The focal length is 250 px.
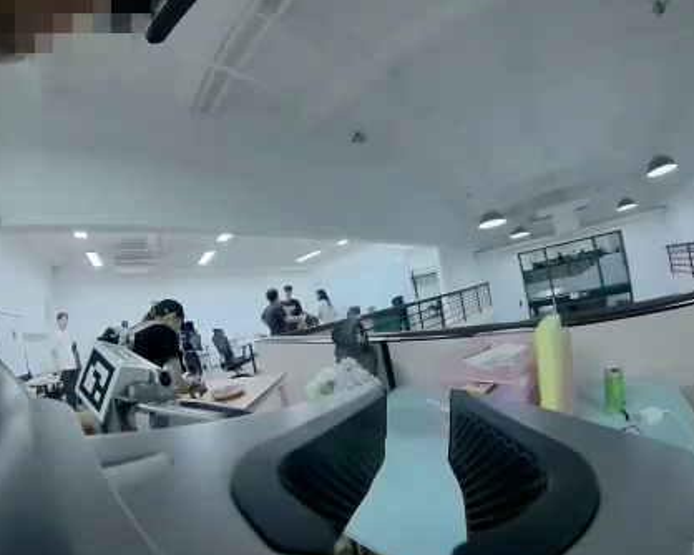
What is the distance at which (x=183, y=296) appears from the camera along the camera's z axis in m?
4.937

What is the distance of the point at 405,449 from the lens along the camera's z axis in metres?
0.696

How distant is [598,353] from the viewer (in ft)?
1.949

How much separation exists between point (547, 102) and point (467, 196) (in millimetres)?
2721

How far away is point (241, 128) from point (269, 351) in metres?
2.493

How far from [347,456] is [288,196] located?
129.88 inches

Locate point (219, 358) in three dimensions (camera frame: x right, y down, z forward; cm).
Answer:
(-253.8, 156.0, 482.5)

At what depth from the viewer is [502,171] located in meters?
4.130

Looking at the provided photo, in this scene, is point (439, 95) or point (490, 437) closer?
point (490, 437)

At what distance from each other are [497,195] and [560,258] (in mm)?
2634

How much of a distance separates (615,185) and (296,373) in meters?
7.818

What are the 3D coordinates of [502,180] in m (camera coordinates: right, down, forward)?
(3.268, -2.142, 4.441)

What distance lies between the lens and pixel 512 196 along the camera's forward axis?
5058 mm

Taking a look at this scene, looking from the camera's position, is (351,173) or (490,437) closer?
(490,437)

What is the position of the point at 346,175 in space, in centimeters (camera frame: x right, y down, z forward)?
(-5.4, -149.5, 355.4)

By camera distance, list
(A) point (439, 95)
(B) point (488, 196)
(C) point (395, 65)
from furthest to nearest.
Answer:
1. (B) point (488, 196)
2. (A) point (439, 95)
3. (C) point (395, 65)

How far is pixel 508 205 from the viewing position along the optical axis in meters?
5.346

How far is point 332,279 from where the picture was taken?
5.719 meters

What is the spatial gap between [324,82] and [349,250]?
12.705 feet

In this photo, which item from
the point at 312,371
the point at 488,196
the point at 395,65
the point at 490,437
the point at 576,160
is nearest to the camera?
the point at 490,437

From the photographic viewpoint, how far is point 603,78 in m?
1.574

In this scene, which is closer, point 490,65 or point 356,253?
point 490,65

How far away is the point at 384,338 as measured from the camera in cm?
138.3
